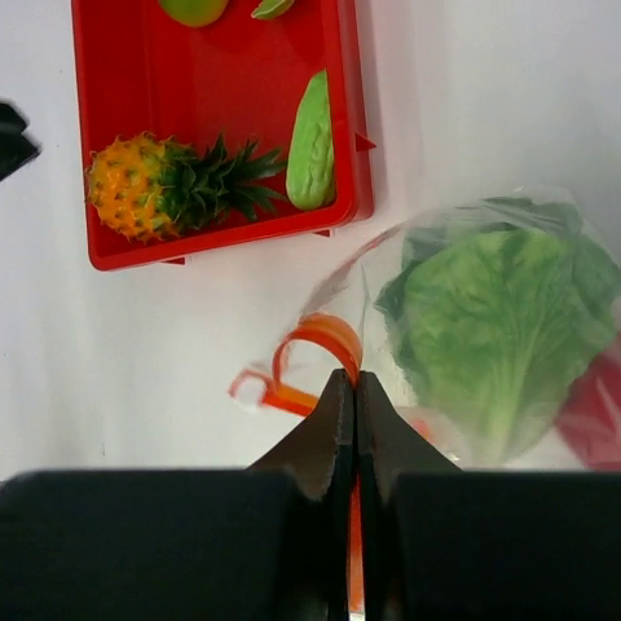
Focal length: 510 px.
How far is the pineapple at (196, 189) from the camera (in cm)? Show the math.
Actual span ≈ 16.9 cm
Opposite edges: (88, 185), (275, 192)
Span in pixels = √((275 − 88)² + (192 − 185)²) = 187 px
Depth = focal length × actual span / span in pixels = 510 × 16.9 / 187 = 46.1 cm
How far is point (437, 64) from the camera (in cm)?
41.4
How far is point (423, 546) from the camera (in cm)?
3.2
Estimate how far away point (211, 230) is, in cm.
47.7
